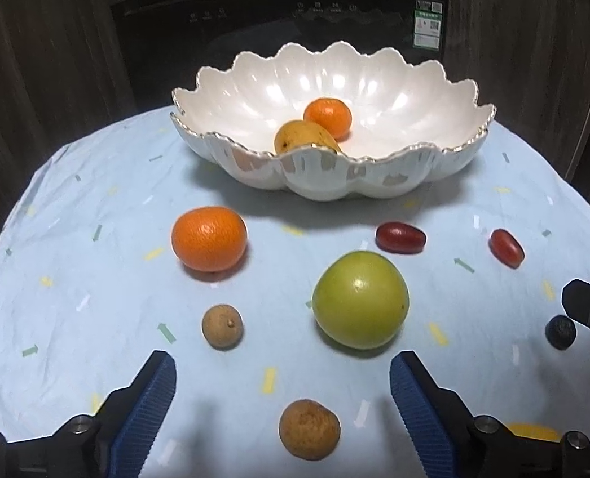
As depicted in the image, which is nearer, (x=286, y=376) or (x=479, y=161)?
(x=286, y=376)

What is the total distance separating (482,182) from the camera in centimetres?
27.4

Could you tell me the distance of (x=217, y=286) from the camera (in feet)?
0.687

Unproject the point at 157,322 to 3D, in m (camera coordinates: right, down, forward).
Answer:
(-0.081, 0.049, 0.190)

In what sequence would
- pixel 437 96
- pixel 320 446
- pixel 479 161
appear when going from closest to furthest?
pixel 320 446 → pixel 479 161 → pixel 437 96

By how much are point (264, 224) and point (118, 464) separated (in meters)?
0.201

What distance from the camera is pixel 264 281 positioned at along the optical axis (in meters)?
0.211

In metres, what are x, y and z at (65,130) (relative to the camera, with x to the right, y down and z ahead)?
(-0.412, -0.205, 0.508)

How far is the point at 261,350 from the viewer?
17.6 cm

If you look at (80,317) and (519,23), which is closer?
(80,317)

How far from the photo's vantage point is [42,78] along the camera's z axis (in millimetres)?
423

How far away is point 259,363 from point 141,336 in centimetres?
7.2

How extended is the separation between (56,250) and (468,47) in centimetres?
61.5

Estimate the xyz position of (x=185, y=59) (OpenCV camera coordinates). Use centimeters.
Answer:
(-19.8, -33.8, 56.1)

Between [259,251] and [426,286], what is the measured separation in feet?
0.360

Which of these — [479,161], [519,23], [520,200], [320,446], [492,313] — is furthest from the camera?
[519,23]

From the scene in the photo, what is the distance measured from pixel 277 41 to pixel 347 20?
4.87 inches

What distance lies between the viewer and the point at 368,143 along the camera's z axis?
12.48 inches

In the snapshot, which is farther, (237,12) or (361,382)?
(237,12)

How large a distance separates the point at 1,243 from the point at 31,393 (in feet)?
0.582

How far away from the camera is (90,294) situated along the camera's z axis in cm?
20.4

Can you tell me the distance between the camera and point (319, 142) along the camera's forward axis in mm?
254

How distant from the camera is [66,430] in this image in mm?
59
